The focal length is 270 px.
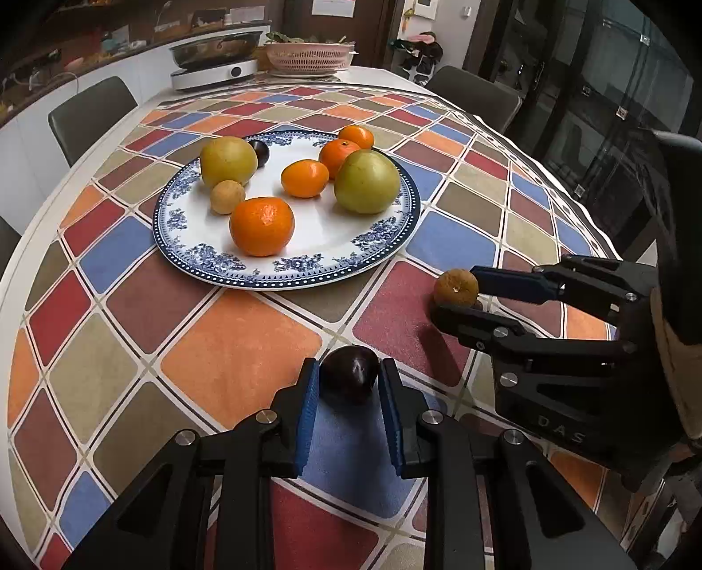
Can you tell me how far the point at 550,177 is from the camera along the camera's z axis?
0.381 metres

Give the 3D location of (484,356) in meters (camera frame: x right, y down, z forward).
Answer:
(0.081, 0.042, 0.146)

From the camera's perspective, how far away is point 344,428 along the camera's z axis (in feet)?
0.373

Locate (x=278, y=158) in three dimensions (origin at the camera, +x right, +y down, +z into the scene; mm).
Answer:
(-71, -126, 243)

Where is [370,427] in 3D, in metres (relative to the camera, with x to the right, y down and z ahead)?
(0.009, 0.067, 0.116)

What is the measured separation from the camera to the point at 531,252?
219 mm

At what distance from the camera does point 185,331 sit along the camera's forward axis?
130 mm

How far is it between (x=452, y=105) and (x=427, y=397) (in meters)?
0.746

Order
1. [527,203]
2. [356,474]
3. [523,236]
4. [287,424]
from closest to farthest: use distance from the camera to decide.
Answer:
[287,424]
[356,474]
[523,236]
[527,203]

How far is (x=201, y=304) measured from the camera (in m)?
0.143

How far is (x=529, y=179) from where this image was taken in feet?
1.127

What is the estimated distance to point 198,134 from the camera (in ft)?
0.955

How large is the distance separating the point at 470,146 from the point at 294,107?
0.288 m

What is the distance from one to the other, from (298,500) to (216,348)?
0.283 feet

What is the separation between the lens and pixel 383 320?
15.2 centimetres

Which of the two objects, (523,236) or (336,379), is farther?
(523,236)

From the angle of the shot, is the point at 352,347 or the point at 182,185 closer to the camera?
the point at 352,347

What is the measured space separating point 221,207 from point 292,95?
1.319ft

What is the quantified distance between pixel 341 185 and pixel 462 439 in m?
0.163

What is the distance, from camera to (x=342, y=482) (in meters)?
0.098

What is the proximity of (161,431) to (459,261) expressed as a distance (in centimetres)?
21.7

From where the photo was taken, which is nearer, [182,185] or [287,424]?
[287,424]

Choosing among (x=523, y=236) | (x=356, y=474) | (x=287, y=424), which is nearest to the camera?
(x=287, y=424)
